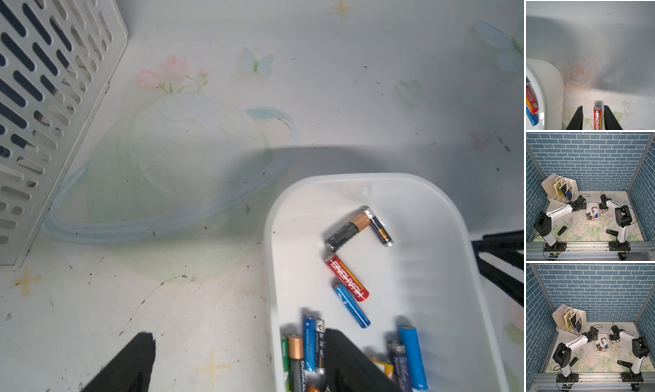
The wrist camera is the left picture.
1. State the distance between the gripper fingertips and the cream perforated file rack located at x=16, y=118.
8.3 in
